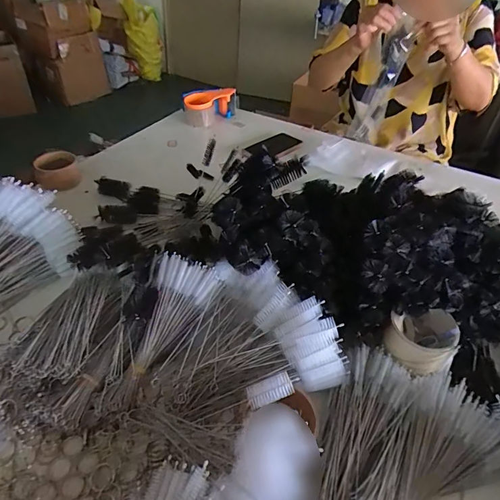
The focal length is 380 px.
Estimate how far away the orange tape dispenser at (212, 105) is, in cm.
105.6
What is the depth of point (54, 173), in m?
0.75
